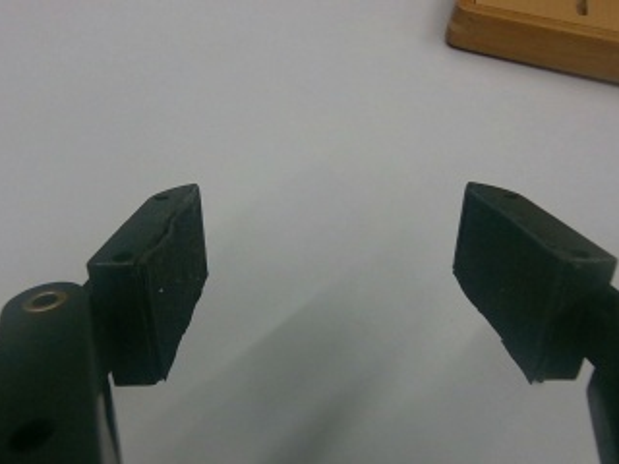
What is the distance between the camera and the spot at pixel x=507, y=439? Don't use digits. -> Eleven centimetres.
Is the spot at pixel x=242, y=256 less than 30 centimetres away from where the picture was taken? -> Yes.
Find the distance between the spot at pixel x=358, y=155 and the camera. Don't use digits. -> Seventeen centimetres.
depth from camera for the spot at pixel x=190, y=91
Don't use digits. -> Nineteen centimetres.
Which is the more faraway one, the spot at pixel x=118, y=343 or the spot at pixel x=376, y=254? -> The spot at pixel x=376, y=254.
